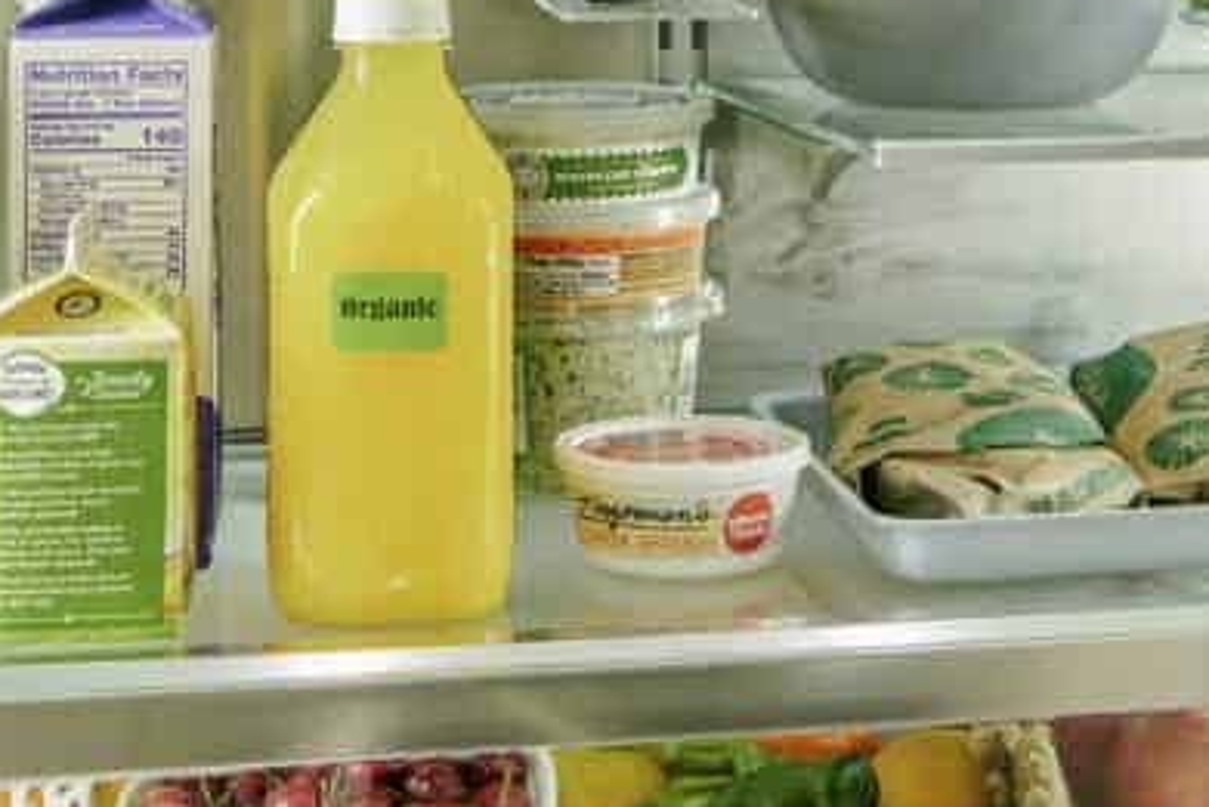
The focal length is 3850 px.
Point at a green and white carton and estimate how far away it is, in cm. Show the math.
Pixel: (75, 465)
Edges: (60, 653), (91, 214)
Size in the image = √((91 - 60)² + (653 - 214)²) = 440 px
Physical size ≈ 14.7 cm
Distance from the camera = focal length × physical size / size in the image = 3850 × 14.7 / 440 = 128.6 cm
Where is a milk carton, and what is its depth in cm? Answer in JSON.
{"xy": [119, 153], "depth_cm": 137.0}
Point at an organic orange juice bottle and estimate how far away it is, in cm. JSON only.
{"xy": [388, 335], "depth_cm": 132.0}
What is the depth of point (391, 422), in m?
1.321
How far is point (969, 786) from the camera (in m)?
1.452
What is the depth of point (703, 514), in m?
1.372
